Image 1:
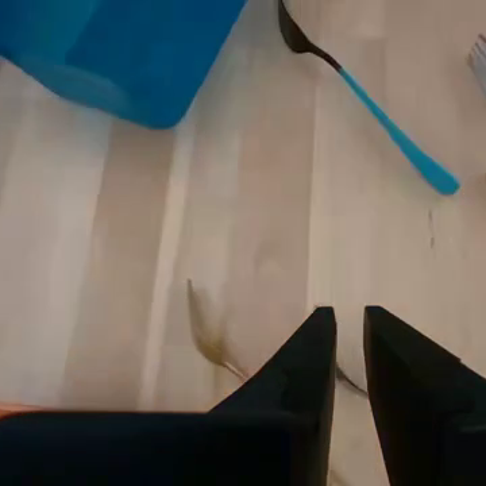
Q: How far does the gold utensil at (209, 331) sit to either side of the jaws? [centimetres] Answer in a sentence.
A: The horizontal offset in the image from the tool tip to the gold utensil at (209, 331) is 6.8 cm to the left.
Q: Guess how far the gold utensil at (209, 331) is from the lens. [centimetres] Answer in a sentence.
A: Seen from the camera, the gold utensil at (209, 331) lies at a depth of 26.0 cm.
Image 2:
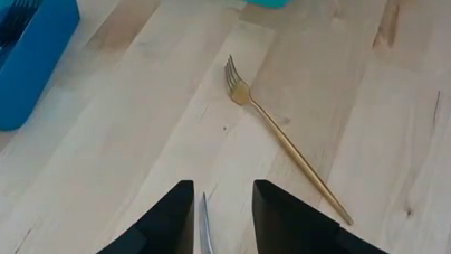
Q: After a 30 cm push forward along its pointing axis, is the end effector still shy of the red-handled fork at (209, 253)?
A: no
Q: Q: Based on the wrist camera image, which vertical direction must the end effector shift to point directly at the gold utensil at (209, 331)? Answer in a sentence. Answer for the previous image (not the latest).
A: To aim directly at the gold utensil at (209, 331), the end effector must shift, in its own camera frame, down.
